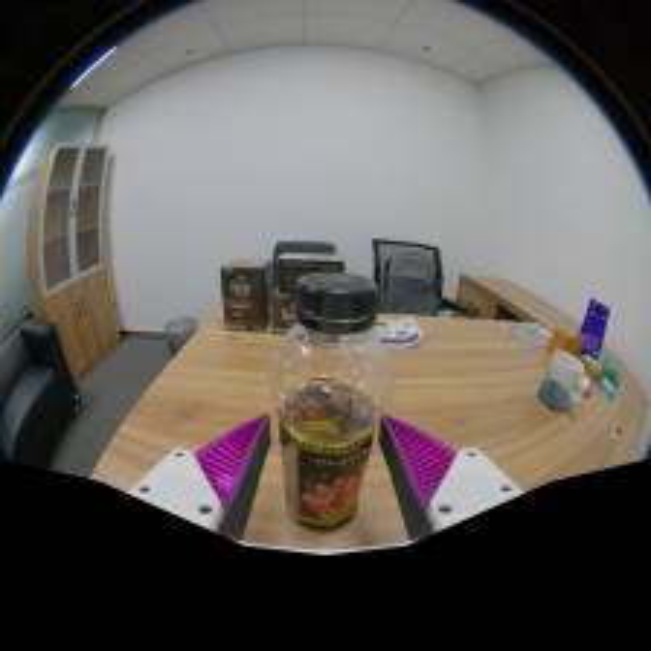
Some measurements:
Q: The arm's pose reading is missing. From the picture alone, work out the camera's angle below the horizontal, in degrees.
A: 25
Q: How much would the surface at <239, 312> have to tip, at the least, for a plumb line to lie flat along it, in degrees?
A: 1
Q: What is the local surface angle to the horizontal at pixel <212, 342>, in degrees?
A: 0
